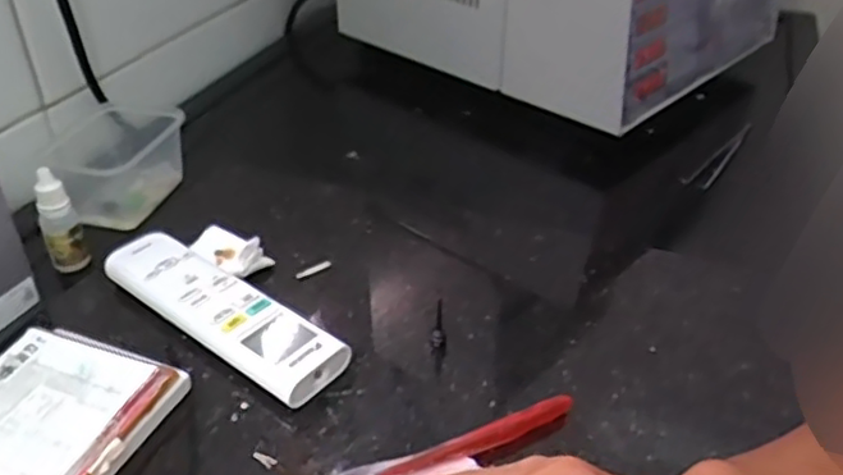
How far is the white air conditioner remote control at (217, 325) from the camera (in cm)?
44.0
